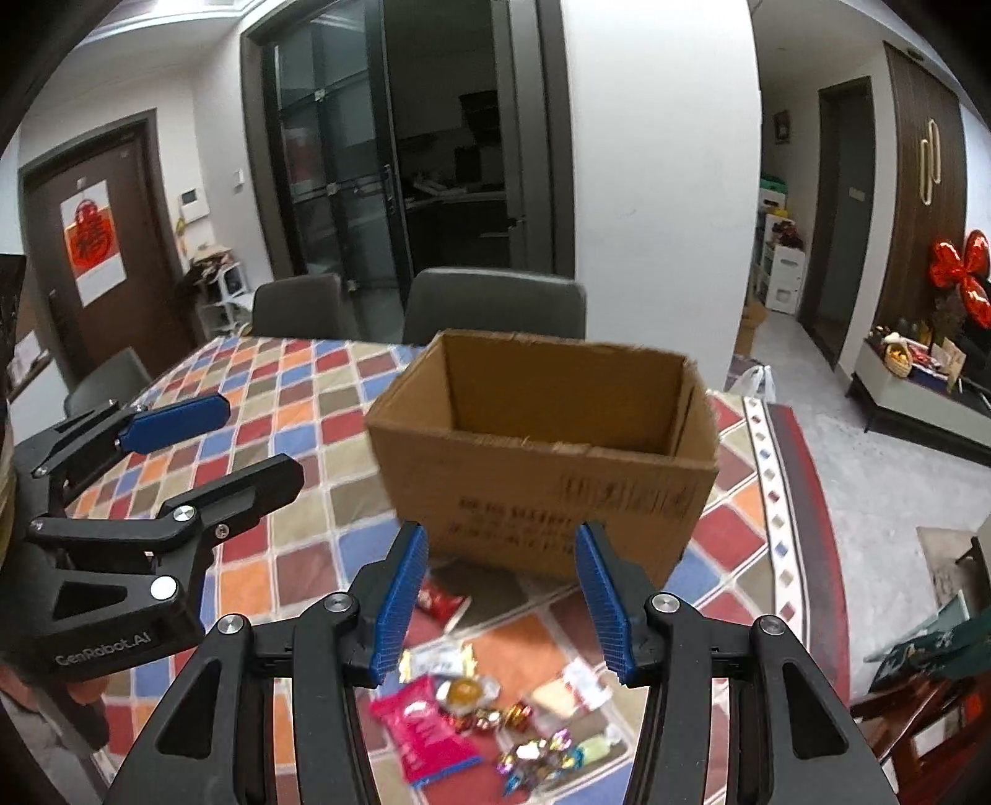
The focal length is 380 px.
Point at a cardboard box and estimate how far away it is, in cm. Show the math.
Location: (607, 420)
Edge pixels: (526, 571), (553, 339)
Span in pixels = √((553 − 526)² + (571 − 339)²) = 234 px
Actual span ≈ 19.9 cm
Distance = focal length × actual span ÷ span in pixels = 380 × 19.9 ÷ 234 = 32.3 cm
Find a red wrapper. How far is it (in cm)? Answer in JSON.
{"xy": [445, 607], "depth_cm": 27.8}
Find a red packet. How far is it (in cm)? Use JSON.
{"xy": [432, 747], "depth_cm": 18.4}
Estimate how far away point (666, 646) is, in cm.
6.4
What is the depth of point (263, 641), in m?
0.064
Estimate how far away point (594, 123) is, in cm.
86.1
